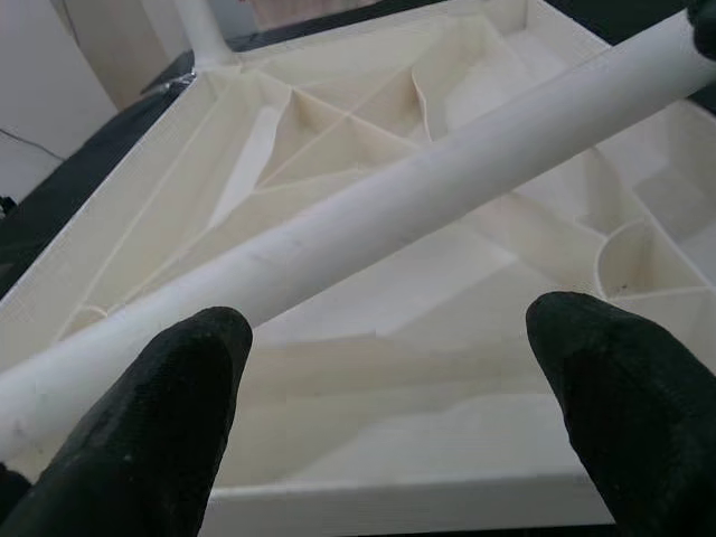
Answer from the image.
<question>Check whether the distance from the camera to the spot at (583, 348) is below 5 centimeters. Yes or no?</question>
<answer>no</answer>
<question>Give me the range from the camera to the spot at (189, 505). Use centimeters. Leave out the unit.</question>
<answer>6.8</answer>
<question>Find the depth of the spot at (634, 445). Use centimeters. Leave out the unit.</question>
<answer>6.6</answer>
